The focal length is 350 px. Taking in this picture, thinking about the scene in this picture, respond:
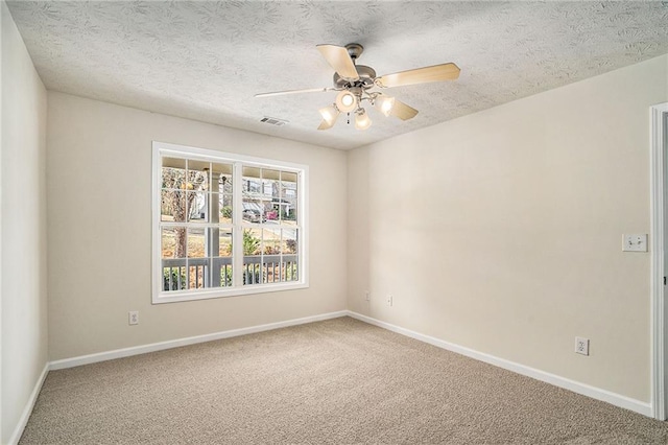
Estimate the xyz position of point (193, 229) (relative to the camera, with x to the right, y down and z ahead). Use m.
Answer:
(-1.62, 0.08, 4.05)

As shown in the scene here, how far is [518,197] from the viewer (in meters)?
3.23

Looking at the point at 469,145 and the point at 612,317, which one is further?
the point at 469,145

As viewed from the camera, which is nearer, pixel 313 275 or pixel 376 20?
pixel 376 20

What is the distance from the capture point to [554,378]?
2914mm

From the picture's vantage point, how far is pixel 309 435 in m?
2.18

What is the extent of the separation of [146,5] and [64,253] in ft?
7.88

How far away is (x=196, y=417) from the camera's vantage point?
2.38 meters

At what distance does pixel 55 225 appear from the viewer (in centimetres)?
313

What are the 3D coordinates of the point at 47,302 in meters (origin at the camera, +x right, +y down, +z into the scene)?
(-2.52, 0.70, 3.08)

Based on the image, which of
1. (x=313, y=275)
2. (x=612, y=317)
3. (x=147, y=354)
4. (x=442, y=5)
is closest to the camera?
(x=442, y=5)

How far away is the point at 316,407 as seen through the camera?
2.52 m

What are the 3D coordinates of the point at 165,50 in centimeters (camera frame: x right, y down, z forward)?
(-114, -116, 237)

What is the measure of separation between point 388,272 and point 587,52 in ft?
9.89

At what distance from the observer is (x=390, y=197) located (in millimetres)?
4555

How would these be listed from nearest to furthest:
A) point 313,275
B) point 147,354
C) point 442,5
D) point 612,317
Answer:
point 442,5
point 612,317
point 147,354
point 313,275

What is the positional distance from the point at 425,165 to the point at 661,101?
2.06 meters

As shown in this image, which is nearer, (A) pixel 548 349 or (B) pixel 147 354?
(A) pixel 548 349

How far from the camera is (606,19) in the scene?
6.55 feet

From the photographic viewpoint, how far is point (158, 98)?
3258 millimetres

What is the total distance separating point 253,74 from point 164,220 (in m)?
2.00

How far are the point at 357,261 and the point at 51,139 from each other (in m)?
3.71

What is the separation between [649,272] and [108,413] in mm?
3910
